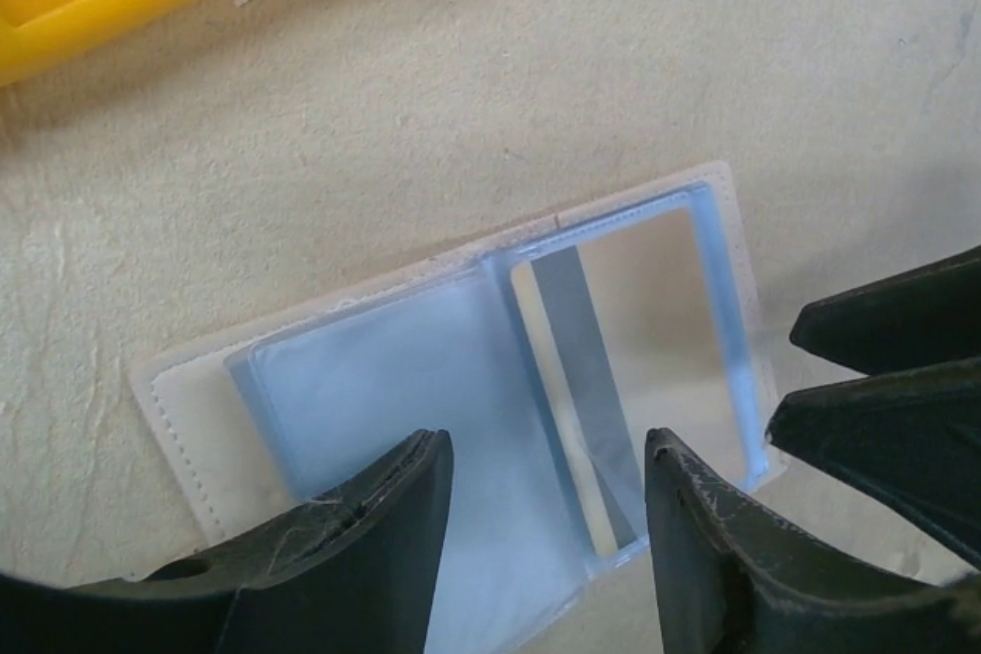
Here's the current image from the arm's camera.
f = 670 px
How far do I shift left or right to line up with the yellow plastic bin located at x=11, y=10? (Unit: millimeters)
71 millimeters to the left or so.
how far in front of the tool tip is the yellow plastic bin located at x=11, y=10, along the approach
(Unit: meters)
Estimated 0.013 meters.
